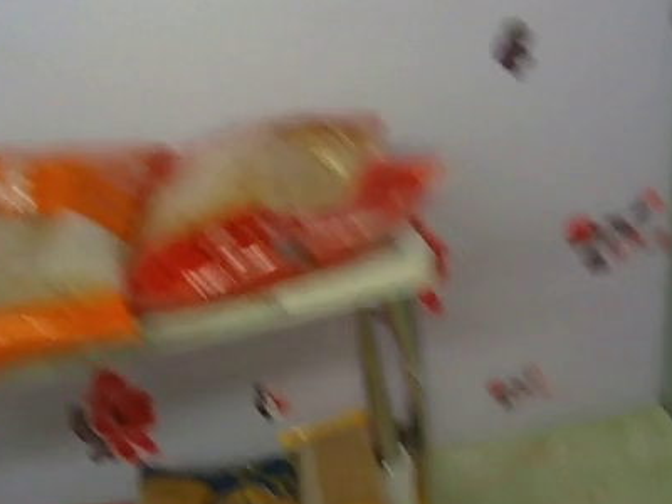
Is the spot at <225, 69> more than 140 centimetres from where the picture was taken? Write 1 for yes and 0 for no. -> 0
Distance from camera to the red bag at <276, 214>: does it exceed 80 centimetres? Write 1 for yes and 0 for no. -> 0
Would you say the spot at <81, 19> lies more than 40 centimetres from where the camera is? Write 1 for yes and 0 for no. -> 1
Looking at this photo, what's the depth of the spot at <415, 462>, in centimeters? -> 40.8 centimetres
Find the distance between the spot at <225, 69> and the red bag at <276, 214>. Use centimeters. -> 27.4 centimetres
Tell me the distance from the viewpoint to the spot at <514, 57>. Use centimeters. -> 56.6 centimetres
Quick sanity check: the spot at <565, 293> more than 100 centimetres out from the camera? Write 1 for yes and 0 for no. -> 0
